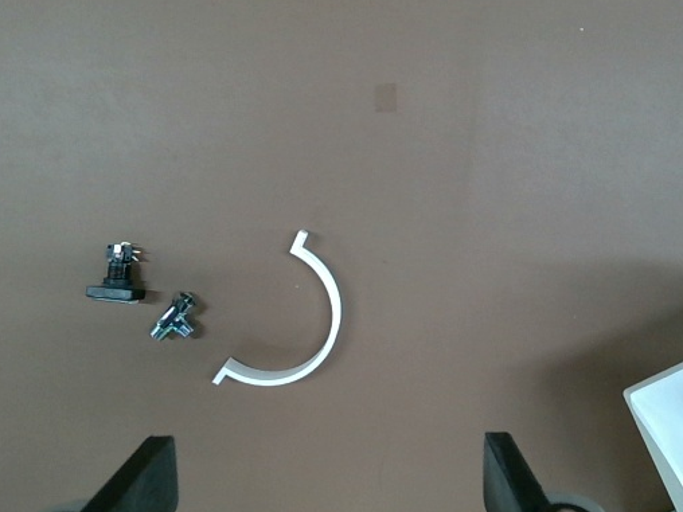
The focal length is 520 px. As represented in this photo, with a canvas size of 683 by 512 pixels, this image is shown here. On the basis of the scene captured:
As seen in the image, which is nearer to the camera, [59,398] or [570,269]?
[570,269]

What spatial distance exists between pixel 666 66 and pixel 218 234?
50.4cm

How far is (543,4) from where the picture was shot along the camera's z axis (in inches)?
20.43

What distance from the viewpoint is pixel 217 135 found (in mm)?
560

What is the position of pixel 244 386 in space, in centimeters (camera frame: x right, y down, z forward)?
(-10.9, 14.7, 59.4)

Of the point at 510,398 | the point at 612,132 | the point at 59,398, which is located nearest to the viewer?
the point at 612,132

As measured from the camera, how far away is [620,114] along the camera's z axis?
1.729 ft

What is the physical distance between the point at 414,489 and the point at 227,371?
0.252 meters

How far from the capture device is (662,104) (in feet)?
1.715

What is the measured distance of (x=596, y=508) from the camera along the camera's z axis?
0.582 m

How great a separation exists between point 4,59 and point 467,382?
0.610 m

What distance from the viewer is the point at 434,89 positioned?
1.764ft

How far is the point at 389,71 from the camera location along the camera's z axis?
21.21 inches

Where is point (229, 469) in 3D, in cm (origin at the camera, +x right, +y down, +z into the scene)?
(-12.9, 24.6, 60.8)

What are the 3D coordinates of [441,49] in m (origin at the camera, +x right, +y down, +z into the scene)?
(0.104, -0.215, 0.532)

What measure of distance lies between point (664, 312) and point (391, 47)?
0.409m

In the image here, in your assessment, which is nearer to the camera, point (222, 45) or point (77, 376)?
point (222, 45)

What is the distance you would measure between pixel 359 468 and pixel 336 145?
1.192 ft

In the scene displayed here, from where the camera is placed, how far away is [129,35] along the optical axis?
1.816ft

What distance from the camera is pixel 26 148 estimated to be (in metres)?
0.577

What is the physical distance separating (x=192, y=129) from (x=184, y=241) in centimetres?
12.1

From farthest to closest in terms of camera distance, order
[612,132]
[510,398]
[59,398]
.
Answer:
[59,398] → [510,398] → [612,132]

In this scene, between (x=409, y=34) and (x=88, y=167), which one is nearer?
(x=409, y=34)
